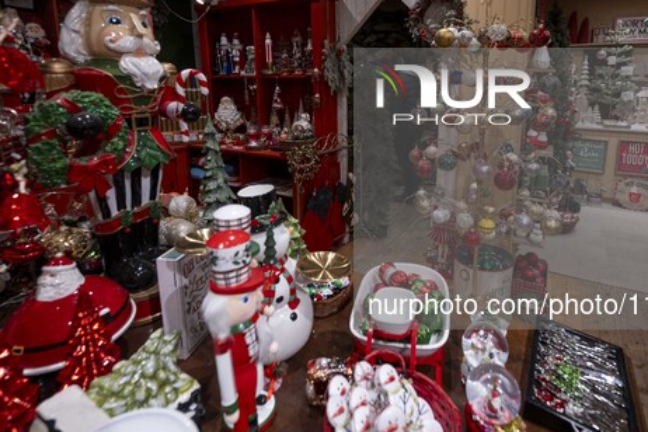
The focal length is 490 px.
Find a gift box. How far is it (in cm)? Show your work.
Location: (184, 296)
Opposite edges: (181, 253), (187, 356)
Size in the image = sqrt((187 - 181)^2 + (356 - 253)^2) = 103 px
Actual size ≈ 27.0 cm
Depth = focal length * actual size / size in the image = 490 * 27.0 / 103 = 128.4 cm
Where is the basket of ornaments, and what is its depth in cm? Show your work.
Location: (401, 309)
Opposite edges: (355, 300), (448, 319)
Size in the image = sqrt((448 - 355)^2 + (319 - 300)^2) = 95 px
Actual size ≈ 25.1 cm
Depth = focal length * actual size / size in the image = 490 * 25.1 / 95 = 129.5 cm
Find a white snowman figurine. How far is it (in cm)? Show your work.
Location: (281, 285)
Opposite edges: (244, 188), (296, 352)
Size in the image = sqrt((296 - 244)^2 + (352 - 188)^2) = 172 px
Actual size ≈ 41.8 cm
Depth = focal length * actual size / size in the image = 490 * 41.8 / 172 = 119.1 cm
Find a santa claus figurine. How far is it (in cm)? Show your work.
Location: (58, 314)
Opposite edges: (11, 349), (112, 281)
Size in the image = sqrt((112 - 11)^2 + (349 - 281)^2) = 122 px
Actual size ≈ 28.3 cm
Depth = focal length * actual size / size in the image = 490 * 28.3 / 122 = 113.7 cm
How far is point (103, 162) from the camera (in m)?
1.33
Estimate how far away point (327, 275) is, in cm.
146.3
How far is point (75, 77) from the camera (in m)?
1.44
